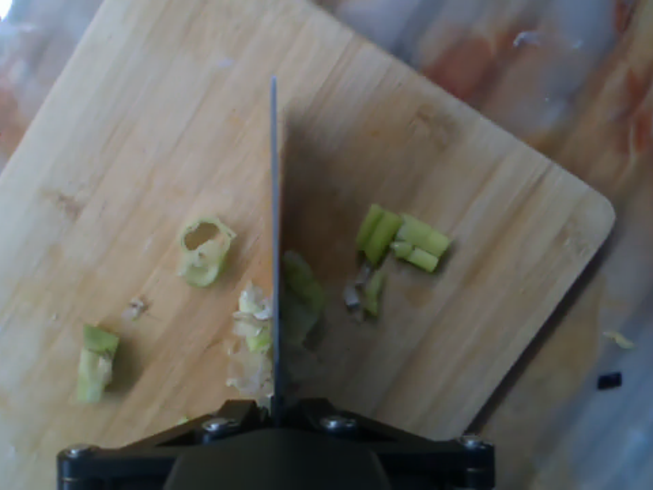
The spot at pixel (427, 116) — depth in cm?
around 26.4 cm
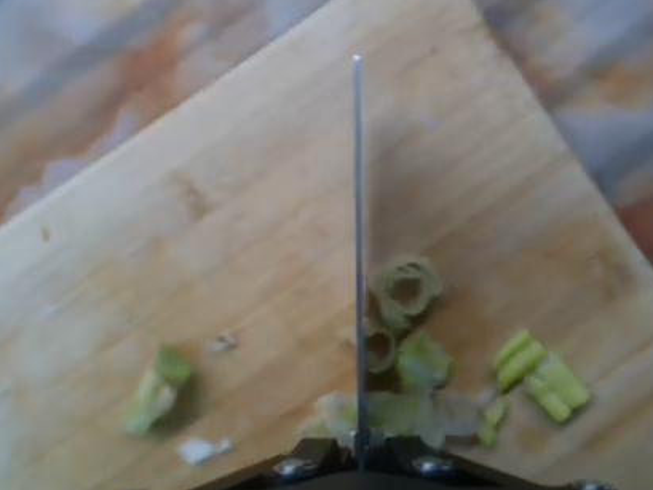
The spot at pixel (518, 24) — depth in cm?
around 29.1 cm
